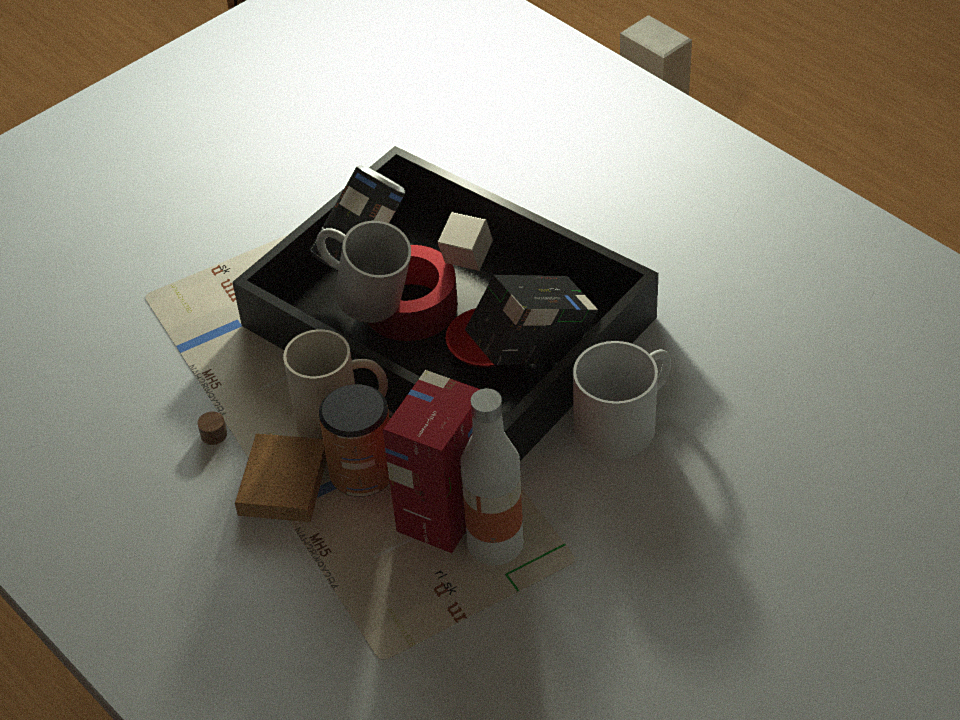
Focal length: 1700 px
which is deeper the mug at (x=617, y=381) or the surface at (x=701, y=156) Answer: the surface at (x=701, y=156)
What is the distance between the camera and the box at (x=282, y=478)? Answer: 1.86 metres
How far off is the surface at (x=615, y=291) from whoever took this picture? Answer: 2.03 metres
Calculate the distance from the mug at (x=617, y=381) to the box at (x=282, y=478). Answer: 0.39 metres
The surface at (x=555, y=294) — depth? Answer: 1.91 metres
Which is at less depth: the surface at (x=944, y=165) or the surface at (x=525, y=34)? Answer: the surface at (x=525, y=34)
Checking: how far is the surface at (x=334, y=264) from my camera right now? Answer: 1.97 metres
